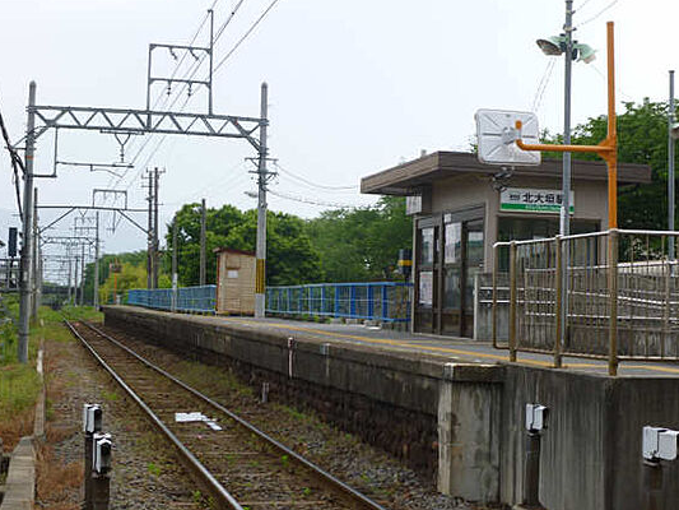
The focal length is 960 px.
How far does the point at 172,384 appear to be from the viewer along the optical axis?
21.9 meters

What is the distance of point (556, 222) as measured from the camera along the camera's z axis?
16.6m

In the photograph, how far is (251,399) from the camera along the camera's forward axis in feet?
59.3

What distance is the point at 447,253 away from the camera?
17.5 meters

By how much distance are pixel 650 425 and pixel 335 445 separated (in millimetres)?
5770

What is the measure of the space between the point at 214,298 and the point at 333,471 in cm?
2975

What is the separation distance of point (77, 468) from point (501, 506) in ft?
15.5

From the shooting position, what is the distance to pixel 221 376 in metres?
22.1

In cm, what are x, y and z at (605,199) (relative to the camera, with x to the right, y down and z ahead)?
(480, -100, 1727)

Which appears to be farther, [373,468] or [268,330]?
[268,330]

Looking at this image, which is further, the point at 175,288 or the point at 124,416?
the point at 175,288

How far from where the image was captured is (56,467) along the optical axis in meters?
10.9

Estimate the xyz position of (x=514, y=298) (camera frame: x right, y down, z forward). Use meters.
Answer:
(1.66, 0.42, 9.15)

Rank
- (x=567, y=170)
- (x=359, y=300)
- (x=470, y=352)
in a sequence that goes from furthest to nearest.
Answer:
(x=359, y=300) > (x=567, y=170) > (x=470, y=352)

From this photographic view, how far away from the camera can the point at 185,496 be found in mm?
9768

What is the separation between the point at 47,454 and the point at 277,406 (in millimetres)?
5385

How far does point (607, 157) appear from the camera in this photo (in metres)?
12.1

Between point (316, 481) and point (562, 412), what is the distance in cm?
339

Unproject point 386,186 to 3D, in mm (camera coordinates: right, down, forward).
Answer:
(965, -1394, 19680)

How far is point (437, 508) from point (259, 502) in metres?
1.75

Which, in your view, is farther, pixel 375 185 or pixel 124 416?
pixel 375 185

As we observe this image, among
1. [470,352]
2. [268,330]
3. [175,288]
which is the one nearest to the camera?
[470,352]

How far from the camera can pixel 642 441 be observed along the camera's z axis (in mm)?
6633
